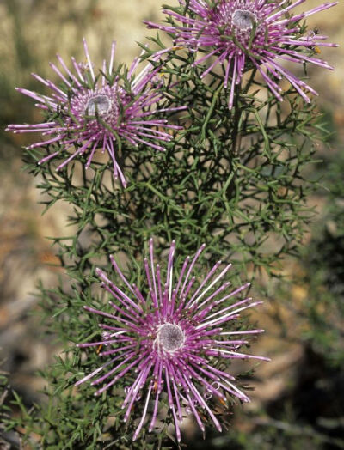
the spot at (237, 335) depth estimate: 0.246m
range to the spiky floret seen at (171, 339): 0.229m
the grey fuzzy flower center seen at (170, 337) depth from viewpoint: 0.229m
